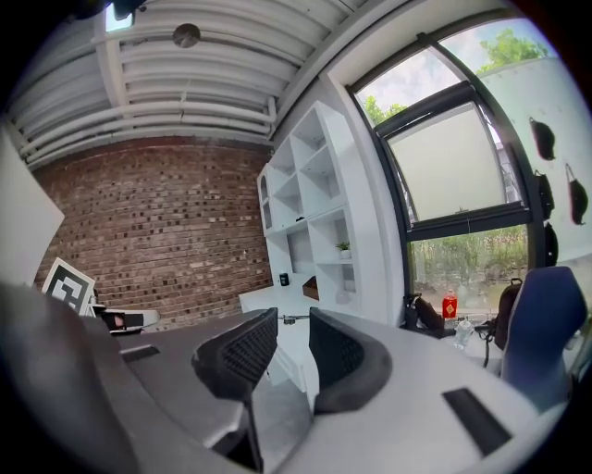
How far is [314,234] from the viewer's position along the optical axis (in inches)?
31.52

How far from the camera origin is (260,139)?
1.61 meters

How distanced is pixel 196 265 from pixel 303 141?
4.447 ft

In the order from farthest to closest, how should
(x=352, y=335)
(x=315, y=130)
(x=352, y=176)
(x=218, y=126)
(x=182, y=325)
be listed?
(x=218, y=126), (x=182, y=325), (x=315, y=130), (x=352, y=176), (x=352, y=335)

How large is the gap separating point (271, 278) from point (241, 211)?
78.0cm

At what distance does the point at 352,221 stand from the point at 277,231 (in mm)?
711

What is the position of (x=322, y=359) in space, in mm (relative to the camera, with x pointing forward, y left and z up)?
(84, -20, -88)

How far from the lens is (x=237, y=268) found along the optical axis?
131.0cm

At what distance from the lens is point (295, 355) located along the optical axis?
0.38 meters

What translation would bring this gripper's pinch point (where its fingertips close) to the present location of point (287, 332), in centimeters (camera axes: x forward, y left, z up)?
(41.3, 2.3, -33.4)

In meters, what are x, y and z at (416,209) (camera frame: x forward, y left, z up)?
(0.810, -0.878, 0.214)

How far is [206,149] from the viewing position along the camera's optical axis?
4.107 feet

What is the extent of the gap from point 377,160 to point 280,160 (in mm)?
783

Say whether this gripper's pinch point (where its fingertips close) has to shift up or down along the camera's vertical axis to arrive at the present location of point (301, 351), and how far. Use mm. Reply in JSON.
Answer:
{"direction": "down", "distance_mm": 319}

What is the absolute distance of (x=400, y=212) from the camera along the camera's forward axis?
2.716 feet

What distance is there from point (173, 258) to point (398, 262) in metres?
1.76

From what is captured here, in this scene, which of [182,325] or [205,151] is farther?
[205,151]

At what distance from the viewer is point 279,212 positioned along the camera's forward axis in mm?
1175

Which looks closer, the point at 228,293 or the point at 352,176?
the point at 352,176

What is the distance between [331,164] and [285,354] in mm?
968

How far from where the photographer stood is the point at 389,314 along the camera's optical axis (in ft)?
2.26

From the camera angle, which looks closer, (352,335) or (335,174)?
(352,335)

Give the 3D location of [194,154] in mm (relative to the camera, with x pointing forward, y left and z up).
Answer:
(1178, 1067, 914)

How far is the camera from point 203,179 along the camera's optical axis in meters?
1.22

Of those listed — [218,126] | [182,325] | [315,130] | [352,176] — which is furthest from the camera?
[218,126]

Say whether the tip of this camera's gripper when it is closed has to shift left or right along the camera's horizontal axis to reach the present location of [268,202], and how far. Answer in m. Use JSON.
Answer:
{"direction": "left", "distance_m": 0.224}

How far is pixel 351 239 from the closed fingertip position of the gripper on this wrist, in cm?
52.4
